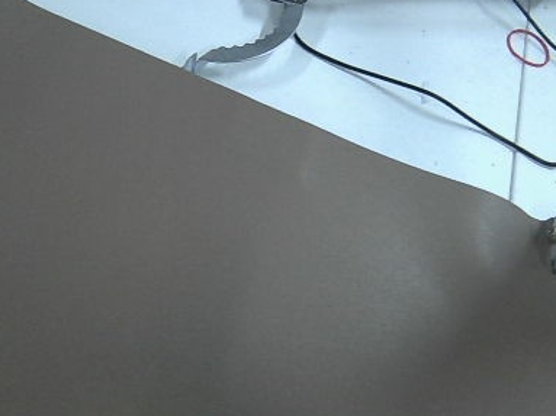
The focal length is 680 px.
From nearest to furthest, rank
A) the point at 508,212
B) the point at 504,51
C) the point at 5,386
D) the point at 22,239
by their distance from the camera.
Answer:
the point at 5,386 < the point at 22,239 < the point at 508,212 < the point at 504,51

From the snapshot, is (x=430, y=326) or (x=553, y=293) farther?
(x=553, y=293)

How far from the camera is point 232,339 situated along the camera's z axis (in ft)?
0.84

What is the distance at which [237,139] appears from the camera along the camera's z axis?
0.31 meters

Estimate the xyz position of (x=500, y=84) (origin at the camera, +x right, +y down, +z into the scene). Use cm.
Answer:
(18.2, -10.1, 55.9)

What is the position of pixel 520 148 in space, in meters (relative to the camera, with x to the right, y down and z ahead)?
(0.187, -0.046, 0.525)

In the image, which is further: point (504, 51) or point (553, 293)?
point (504, 51)

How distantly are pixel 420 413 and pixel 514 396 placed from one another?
47mm

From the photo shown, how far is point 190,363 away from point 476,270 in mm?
142

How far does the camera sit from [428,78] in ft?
1.75

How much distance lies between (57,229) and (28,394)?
6.5cm

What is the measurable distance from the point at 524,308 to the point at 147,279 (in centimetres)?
17.2

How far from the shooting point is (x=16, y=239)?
0.826 ft

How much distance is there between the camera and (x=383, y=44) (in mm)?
539

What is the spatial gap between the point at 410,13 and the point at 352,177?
30.2 centimetres

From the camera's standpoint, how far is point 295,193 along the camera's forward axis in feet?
0.99

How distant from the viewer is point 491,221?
329mm

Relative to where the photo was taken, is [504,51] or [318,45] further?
[504,51]

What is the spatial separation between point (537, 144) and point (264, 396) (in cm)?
37.4

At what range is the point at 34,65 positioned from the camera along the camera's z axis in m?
0.29

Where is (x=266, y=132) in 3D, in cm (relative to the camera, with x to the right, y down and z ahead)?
(-0.5, -3.5, 31.6)

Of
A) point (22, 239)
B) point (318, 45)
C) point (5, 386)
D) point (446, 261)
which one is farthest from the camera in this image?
point (318, 45)

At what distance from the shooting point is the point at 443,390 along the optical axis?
274 millimetres
